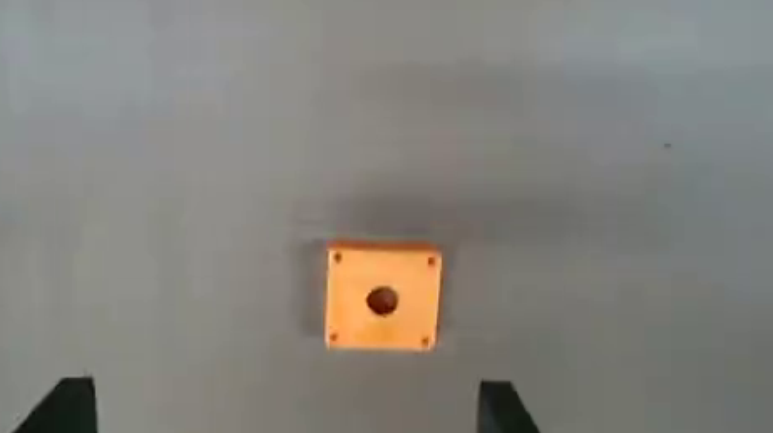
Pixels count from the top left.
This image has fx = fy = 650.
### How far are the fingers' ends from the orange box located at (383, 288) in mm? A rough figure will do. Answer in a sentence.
It measures 306 mm.

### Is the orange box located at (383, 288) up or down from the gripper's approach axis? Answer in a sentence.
Move the gripper down.

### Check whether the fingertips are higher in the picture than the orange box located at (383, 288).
No.

